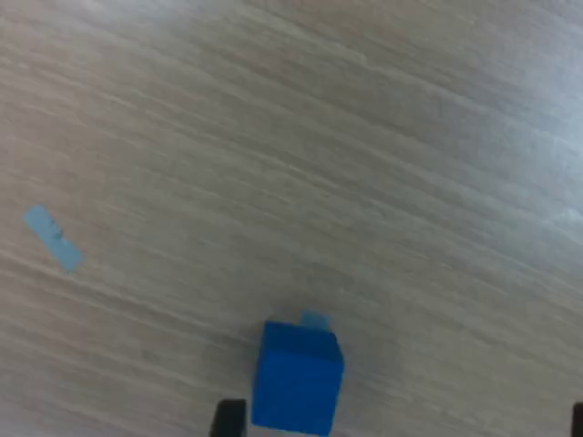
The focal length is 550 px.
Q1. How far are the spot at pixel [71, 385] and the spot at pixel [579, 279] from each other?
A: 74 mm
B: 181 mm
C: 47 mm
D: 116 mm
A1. B

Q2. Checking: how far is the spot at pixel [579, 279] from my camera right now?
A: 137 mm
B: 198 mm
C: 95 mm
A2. B

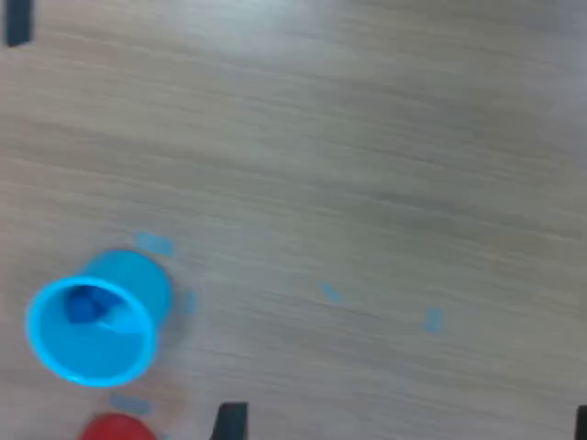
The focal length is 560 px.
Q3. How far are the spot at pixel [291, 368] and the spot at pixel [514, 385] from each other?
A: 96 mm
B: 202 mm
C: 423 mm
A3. B

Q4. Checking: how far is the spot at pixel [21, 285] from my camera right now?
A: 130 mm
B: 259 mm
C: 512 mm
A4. C

